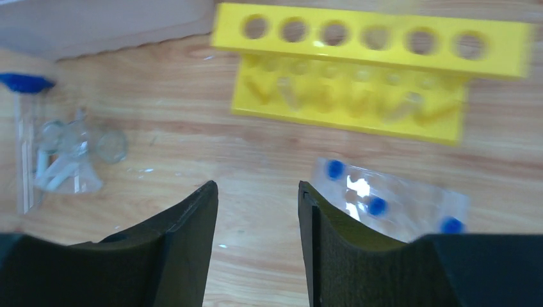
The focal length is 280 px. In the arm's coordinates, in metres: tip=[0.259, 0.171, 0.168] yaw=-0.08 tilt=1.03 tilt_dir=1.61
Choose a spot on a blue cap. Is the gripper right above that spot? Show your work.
Blue cap: at (23, 83)
Where the gripper would land: (289, 191)
Offset right in the image ≈ -0.313 m
Offset up in the image ≈ 0.126 m
Image right, in the arm's axes = (cos(yaw), sin(yaw)) = (cos(-0.08), sin(-0.08)) = (0.997, -0.080)
Image up, in the arm's axes = (-sin(yaw), cos(yaw)) = (0.080, 0.997)
Move = offset right × image right + offset up × image up = -0.313 × (0.997, -0.080) + 0.126 × (0.080, 0.997) = (-0.302, 0.151) m
Target = tip + move = (0.259, 0.171) + (-0.302, 0.151) = (-0.043, 0.322) m
Length of the move = √((-0.302)² + 0.151²) = 0.338 m
Lined up (within 0.02 m)? 0.338 ≥ 0.02, so no
